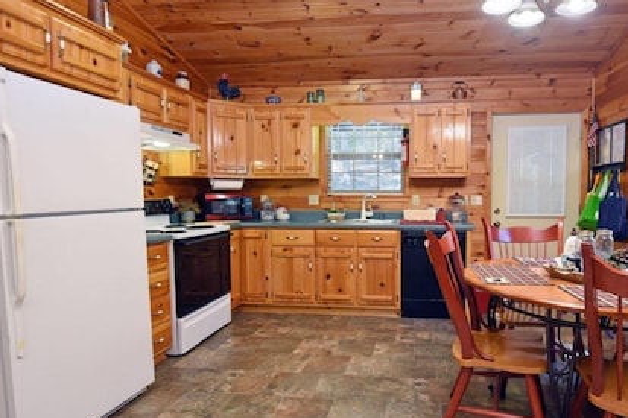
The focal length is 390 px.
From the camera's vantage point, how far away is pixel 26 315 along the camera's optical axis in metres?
1.77

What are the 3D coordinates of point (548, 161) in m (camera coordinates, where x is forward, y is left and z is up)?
(3.81, -2.51, 0.50)

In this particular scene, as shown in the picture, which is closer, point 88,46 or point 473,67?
point 88,46

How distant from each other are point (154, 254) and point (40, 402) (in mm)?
1071

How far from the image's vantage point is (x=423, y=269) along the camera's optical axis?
137 inches

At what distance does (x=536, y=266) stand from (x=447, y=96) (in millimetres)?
2531

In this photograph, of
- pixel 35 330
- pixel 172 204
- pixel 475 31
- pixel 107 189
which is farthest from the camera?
pixel 172 204

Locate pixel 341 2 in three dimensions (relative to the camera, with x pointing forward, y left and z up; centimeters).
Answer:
(326, -26, 171)

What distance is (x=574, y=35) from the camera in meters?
3.20

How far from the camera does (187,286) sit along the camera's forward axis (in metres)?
3.06

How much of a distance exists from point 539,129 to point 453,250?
283 cm

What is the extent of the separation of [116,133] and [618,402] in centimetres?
250

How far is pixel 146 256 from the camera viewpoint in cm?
246

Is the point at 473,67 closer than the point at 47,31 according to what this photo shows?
No

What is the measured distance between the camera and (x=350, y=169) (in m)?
4.37

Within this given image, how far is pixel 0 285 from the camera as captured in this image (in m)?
1.71

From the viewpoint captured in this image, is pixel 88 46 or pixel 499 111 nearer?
pixel 88 46

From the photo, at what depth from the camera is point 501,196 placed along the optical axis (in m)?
3.94

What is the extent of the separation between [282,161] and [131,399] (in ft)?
8.19

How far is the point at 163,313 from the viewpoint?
2.87 m

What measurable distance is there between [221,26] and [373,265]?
258 cm

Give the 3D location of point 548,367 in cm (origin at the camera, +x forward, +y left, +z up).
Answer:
(153, -102, -69)

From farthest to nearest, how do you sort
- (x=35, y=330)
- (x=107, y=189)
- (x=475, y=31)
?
(x=475, y=31)
(x=107, y=189)
(x=35, y=330)
